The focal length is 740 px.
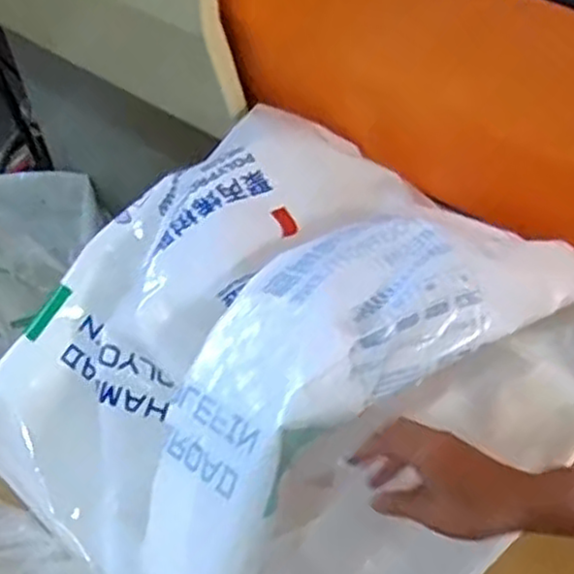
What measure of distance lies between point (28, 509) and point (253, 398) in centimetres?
25.4

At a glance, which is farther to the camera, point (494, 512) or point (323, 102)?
point (323, 102)

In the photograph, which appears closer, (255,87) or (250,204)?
(250,204)

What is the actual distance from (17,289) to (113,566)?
76.7cm

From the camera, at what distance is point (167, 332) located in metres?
0.531

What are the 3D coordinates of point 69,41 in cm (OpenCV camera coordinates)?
(-23.7, -26.6, 80.4)

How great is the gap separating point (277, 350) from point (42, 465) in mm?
235

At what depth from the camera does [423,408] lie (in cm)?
65.8

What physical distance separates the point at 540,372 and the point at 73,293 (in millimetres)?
404

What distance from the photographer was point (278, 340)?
451 millimetres

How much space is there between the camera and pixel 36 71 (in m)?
1.194

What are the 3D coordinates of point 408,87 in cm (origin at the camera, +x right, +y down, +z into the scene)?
(9.5, -15.7, 59.2)

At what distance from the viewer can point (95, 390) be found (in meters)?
0.554

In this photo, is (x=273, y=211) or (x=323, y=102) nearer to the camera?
(x=273, y=211)

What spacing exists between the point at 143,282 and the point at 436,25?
0.929 ft

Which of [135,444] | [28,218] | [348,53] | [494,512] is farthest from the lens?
[28,218]

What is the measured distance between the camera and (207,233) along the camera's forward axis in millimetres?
566

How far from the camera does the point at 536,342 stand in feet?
2.110

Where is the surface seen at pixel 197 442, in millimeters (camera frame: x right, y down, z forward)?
(-56, 97, 452)

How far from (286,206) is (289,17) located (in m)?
0.152

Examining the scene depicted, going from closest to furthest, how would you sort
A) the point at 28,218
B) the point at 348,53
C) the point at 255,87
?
1. the point at 348,53
2. the point at 255,87
3. the point at 28,218

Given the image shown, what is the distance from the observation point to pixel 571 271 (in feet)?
1.793

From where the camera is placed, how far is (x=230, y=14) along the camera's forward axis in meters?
0.626
